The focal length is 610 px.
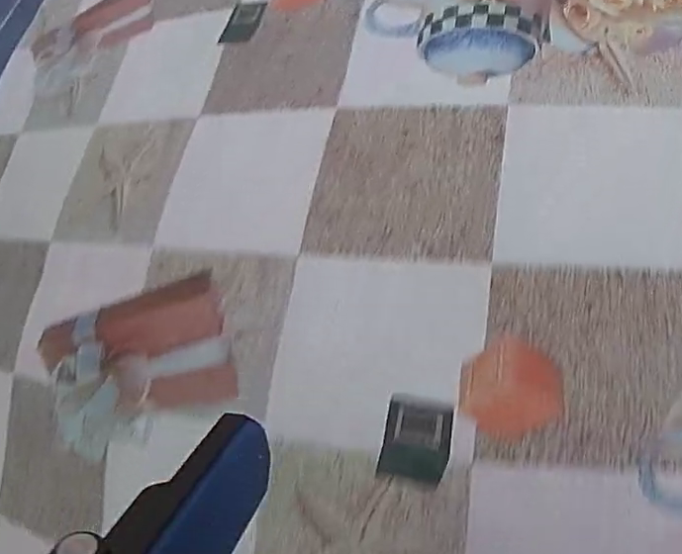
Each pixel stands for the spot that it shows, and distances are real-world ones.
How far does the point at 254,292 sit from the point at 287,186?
0.04 metres

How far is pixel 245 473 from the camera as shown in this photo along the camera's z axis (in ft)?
0.35

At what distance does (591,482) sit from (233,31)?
23.1 centimetres

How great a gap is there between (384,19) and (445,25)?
0.03m

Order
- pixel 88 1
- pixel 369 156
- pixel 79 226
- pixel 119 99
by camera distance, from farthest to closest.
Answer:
pixel 88 1, pixel 119 99, pixel 79 226, pixel 369 156

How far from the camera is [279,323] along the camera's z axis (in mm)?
196

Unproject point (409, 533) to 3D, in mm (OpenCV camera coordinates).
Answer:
(16, 71, 159)

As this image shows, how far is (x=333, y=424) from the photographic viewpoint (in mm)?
178

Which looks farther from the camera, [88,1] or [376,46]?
[88,1]

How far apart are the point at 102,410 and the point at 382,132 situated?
0.14 m

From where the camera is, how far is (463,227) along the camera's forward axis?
0.608ft

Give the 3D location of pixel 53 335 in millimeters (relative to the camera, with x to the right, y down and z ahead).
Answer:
(-121, 25, 232)

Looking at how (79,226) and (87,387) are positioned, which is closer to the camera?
(87,387)

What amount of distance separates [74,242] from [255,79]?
10.3cm

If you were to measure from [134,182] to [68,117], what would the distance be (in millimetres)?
76

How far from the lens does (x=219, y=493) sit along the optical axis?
96 mm

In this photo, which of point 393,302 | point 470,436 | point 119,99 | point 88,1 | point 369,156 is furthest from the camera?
point 88,1

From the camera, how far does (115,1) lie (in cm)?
30.6

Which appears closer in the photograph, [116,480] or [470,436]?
[470,436]

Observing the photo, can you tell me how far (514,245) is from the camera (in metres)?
0.18

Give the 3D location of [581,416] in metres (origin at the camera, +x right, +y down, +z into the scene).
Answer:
(0.063, 0.039, 0.152)

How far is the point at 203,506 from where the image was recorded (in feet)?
0.30

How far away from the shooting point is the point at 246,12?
0.852 ft
